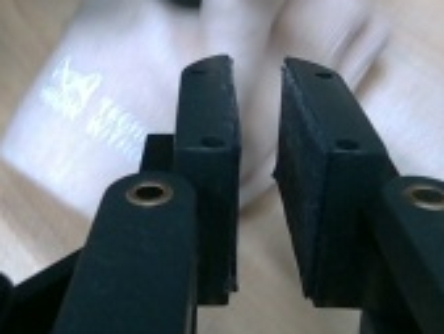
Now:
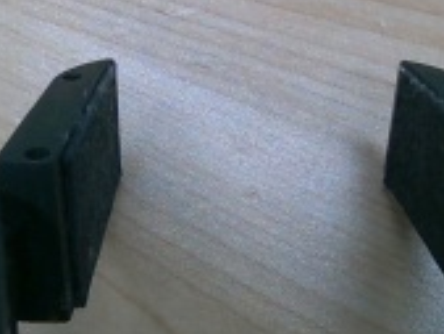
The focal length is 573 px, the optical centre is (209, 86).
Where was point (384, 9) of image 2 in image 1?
out of view
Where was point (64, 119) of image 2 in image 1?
on the gripper
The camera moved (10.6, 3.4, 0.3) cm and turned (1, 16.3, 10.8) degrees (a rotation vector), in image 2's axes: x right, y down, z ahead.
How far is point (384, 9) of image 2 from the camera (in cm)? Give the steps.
Match in image 1: out of view, so can't triangulate
Estimated depth ≈ 12.6 cm
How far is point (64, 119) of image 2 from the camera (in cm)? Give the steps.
Match in image 1: it moves with the camera, so can't triangulate
Estimated depth ≈ 7.3 cm
